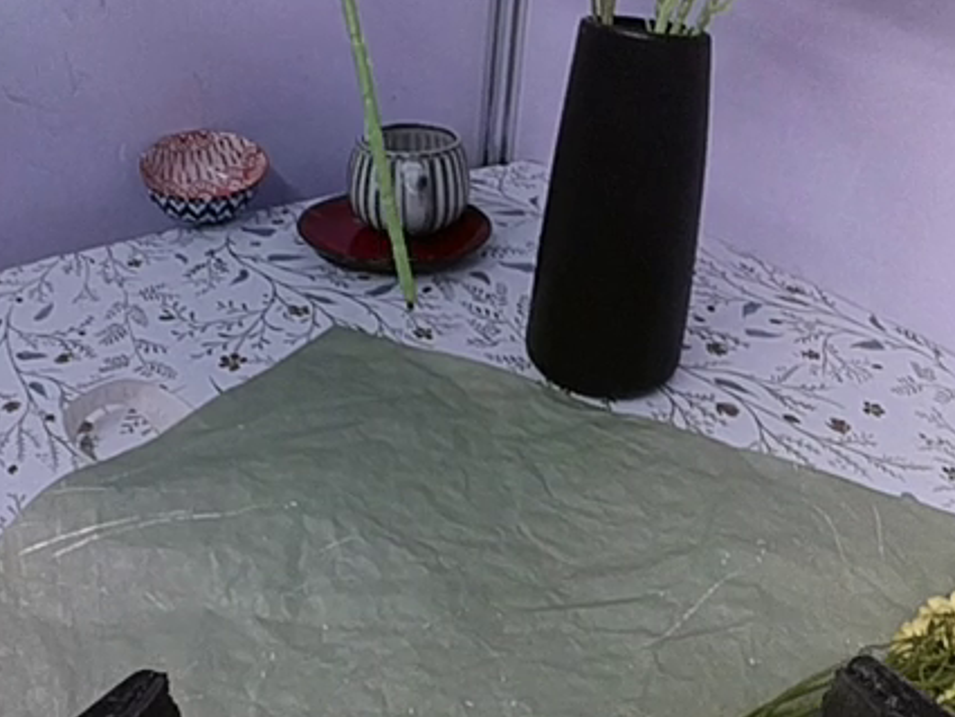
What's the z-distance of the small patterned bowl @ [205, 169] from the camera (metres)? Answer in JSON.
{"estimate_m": 0.686}
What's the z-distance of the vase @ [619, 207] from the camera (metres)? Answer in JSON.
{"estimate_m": 0.398}
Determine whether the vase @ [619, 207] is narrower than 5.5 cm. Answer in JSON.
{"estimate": false}
